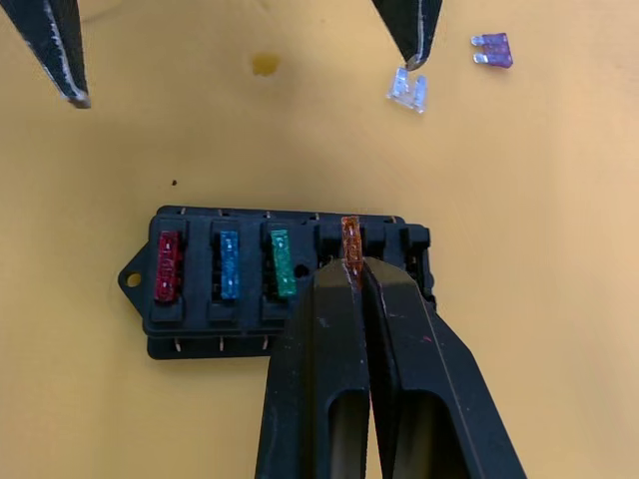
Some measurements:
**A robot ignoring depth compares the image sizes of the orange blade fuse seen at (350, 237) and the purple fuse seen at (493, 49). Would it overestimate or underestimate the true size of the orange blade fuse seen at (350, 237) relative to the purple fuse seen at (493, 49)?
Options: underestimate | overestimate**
overestimate

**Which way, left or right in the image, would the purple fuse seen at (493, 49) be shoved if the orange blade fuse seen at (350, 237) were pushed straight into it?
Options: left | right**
right

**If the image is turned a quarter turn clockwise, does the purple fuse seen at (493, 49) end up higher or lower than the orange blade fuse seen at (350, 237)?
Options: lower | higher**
lower

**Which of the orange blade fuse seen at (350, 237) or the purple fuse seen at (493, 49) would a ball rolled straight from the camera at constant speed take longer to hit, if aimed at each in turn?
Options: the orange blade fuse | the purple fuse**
the purple fuse

